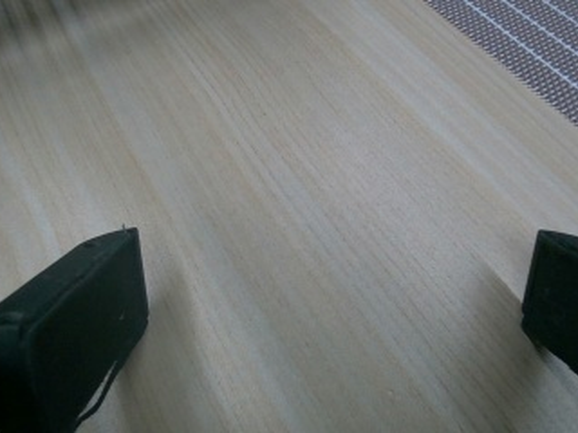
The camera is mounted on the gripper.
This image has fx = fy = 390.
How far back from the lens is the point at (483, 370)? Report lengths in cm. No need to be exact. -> That's 9 cm.
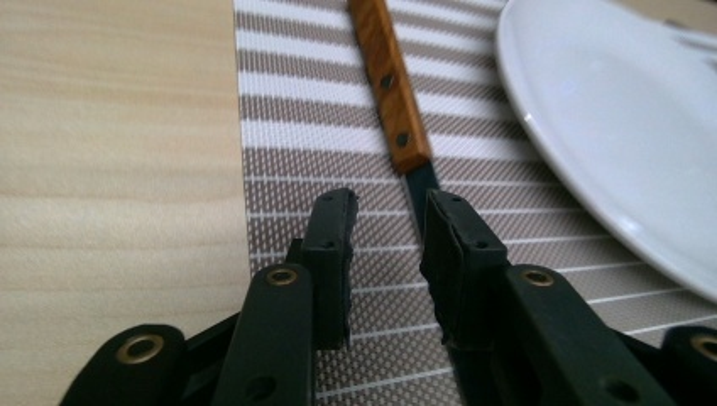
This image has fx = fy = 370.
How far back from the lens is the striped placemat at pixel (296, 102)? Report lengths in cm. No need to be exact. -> That's 14 cm.
